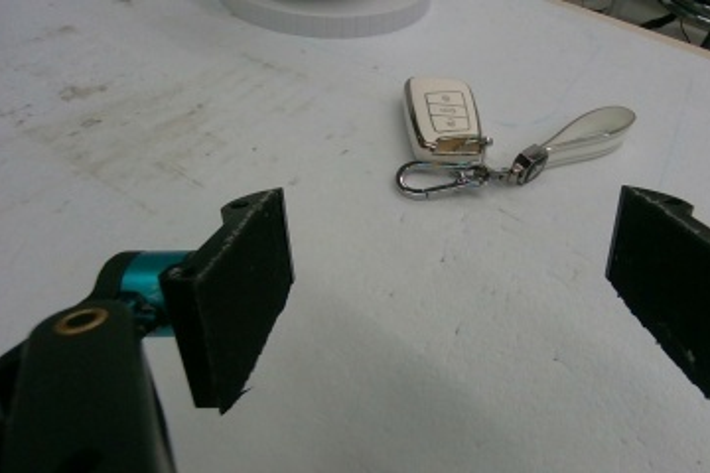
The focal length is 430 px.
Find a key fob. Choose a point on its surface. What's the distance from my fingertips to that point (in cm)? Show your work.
Where the fingertips would meet: at (449, 261), depth: about 11.2 cm
Key fob: at (448, 140), depth: about 21.1 cm
Ahead = object depth - fingertip depth = 21.1 - 11.2 = 9.9 cm
Right of the fingertips: about 0.7 cm
Down from the fingertips: about -5.3 cm
Total distance = sqrt(ahead^2 + right^2 + down^2) = sqrt(9.9^2 + 0.7^2 + (-5.3)^2) = 11.3 cm
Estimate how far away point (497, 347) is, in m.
0.158
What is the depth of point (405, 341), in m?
0.156
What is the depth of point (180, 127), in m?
0.219
